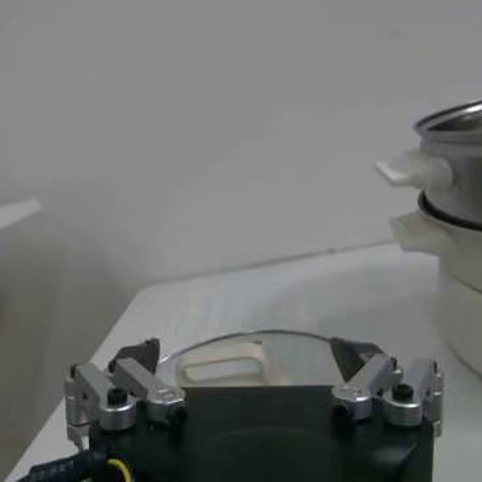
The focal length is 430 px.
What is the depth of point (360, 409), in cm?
15.0
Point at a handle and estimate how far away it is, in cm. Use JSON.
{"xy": [417, 169], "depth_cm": 34.4}
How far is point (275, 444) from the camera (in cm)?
13.9
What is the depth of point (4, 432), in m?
0.943
